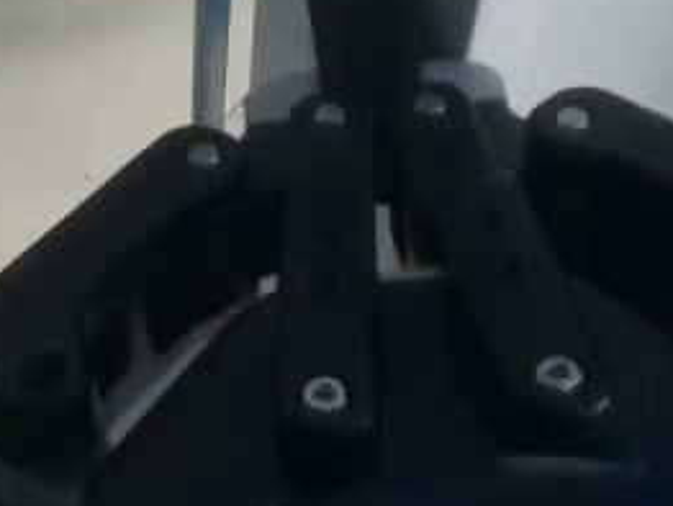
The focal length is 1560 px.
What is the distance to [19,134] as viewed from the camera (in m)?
0.598

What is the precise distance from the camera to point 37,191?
62.8cm

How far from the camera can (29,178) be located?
2.032ft

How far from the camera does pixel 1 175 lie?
0.605 m
